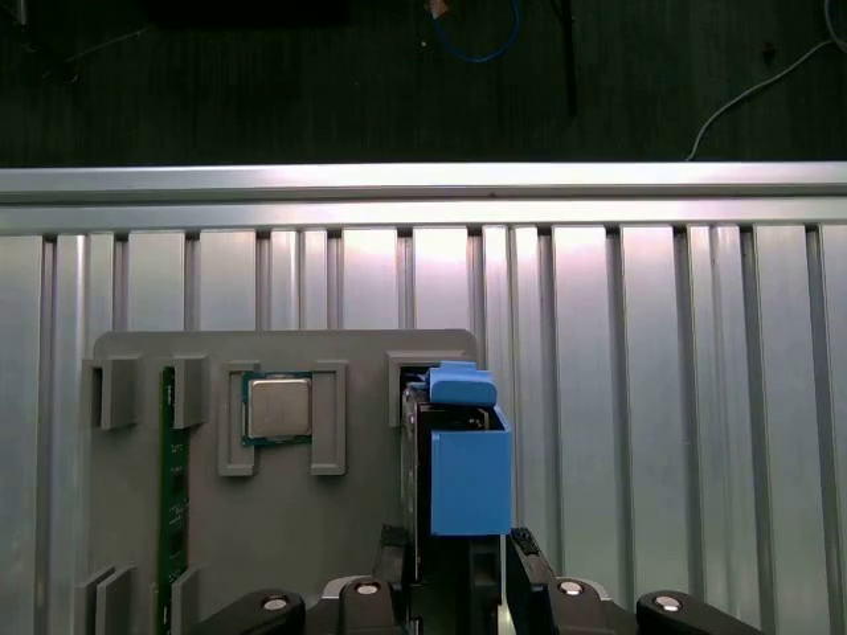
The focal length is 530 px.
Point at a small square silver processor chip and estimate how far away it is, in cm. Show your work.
Location: (278, 400)
Endpoints: (248, 408), (310, 408)
Size in pixels = 310 − 248 = 62 px
Real size ≈ 3.1 cm
Depth = focal length × real size ÷ size in pixels = 530 × 3.1 ÷ 62 = 26.5 cm
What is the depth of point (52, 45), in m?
1.095
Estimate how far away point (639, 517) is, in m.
0.286
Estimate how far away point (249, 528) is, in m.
0.271
